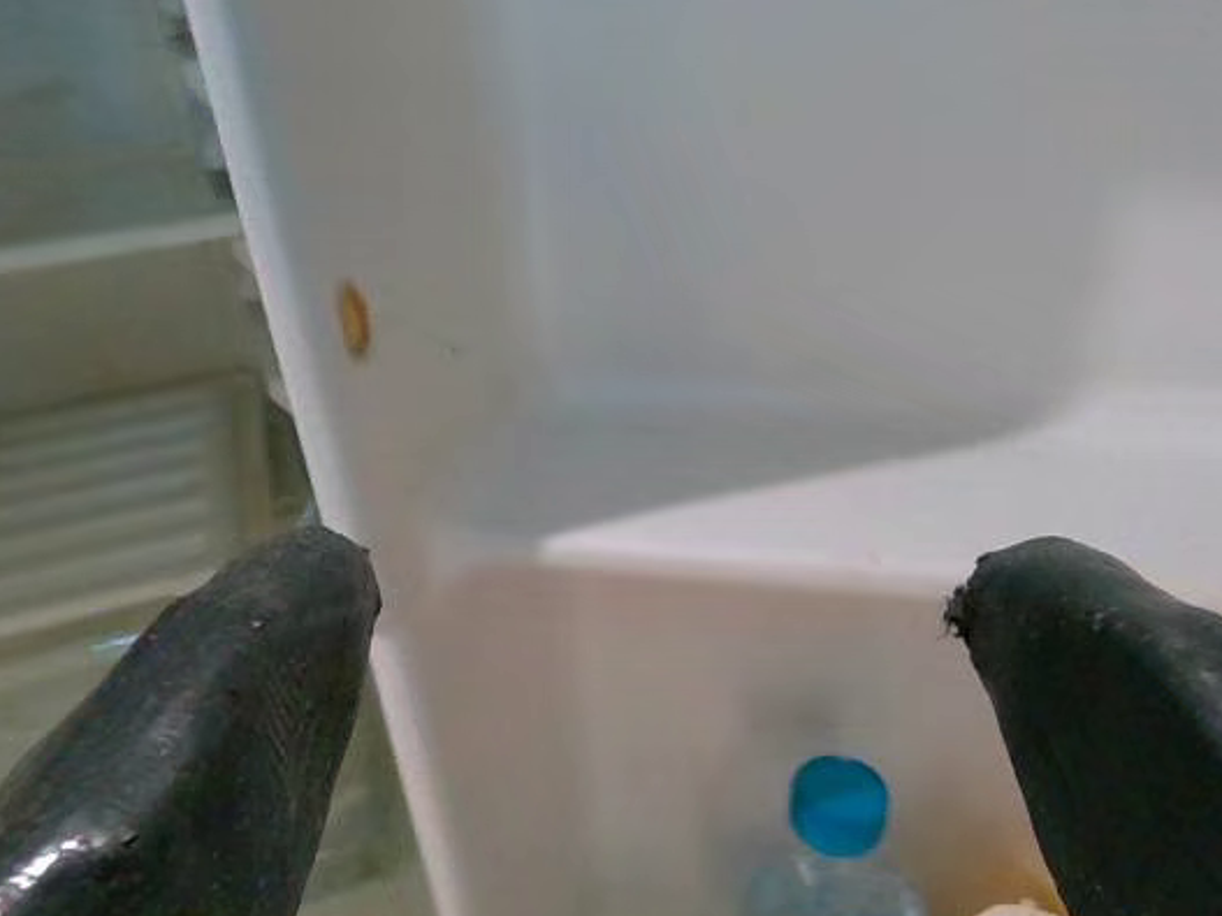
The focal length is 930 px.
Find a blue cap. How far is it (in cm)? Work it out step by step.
Position in the image: (838, 805)
Endpoints: (791, 807), (886, 807)
Size in pixels = 886 - 791 = 95 px
Actual size ~ 2.5 cm
Depth = focal length * actual size / size in pixels = 930 * 2.5 / 95 = 24.5 cm
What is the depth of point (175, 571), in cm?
40.0
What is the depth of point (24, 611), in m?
0.385
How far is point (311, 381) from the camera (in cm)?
16.0
